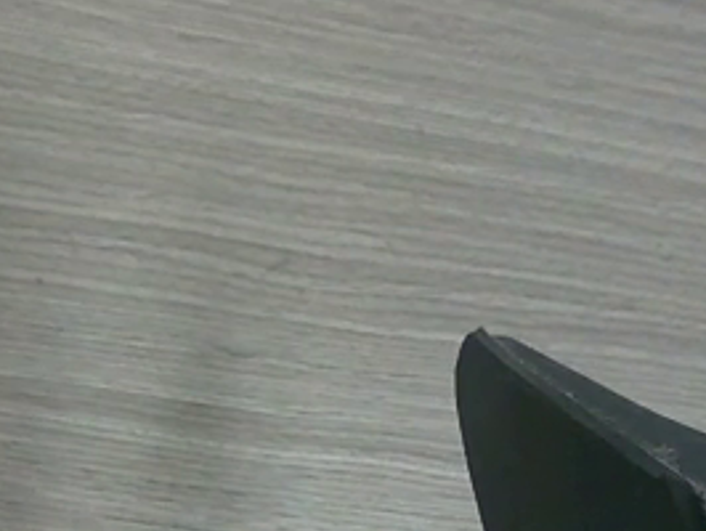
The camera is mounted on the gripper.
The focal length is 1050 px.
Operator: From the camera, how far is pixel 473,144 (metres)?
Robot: Approximately 0.314m.
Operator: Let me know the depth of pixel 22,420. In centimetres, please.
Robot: Approximately 25.4cm.
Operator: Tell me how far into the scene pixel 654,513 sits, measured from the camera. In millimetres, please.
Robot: Approximately 96mm.
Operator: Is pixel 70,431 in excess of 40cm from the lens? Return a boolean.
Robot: False
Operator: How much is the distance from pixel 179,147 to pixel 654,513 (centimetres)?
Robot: Approximately 20.9cm.
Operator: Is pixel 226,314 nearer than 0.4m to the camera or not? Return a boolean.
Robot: True
